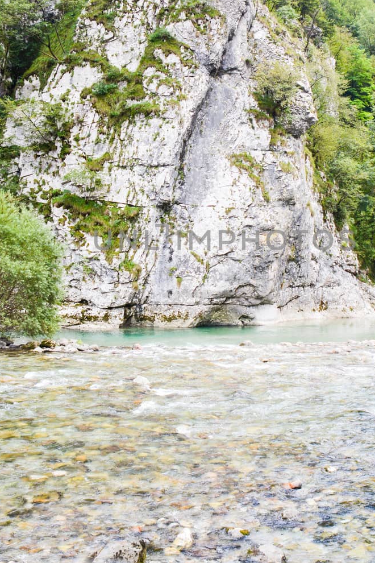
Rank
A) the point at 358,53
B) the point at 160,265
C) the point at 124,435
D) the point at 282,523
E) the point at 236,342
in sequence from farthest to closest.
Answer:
1. the point at 358,53
2. the point at 160,265
3. the point at 236,342
4. the point at 124,435
5. the point at 282,523

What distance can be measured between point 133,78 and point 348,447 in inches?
1106

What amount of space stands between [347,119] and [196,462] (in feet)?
133

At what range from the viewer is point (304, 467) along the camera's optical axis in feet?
23.6

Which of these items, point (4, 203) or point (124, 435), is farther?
point (4, 203)

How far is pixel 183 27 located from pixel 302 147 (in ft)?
35.5

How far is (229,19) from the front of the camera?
32251 millimetres

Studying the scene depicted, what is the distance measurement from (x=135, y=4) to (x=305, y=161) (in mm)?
15158

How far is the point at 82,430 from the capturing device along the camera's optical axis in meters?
8.59

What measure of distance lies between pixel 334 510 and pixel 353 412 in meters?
4.17

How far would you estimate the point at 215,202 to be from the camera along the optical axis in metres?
29.8

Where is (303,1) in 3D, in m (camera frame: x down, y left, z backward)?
(-27.10, -11.16, -48.55)

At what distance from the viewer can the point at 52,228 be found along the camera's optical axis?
29.0 meters

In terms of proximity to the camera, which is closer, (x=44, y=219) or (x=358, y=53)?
(x=44, y=219)

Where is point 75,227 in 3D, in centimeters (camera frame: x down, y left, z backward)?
(-295, 602, -2883)

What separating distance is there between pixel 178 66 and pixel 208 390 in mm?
24628

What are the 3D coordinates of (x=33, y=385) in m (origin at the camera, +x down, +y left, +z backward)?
(2.16, 3.22, -11.60)

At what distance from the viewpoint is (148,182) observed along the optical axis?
29.3 m

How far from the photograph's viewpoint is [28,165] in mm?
31157

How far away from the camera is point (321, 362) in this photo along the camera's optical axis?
15.4 meters

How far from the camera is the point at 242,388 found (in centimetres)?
1182

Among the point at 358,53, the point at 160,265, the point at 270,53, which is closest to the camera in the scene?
the point at 160,265
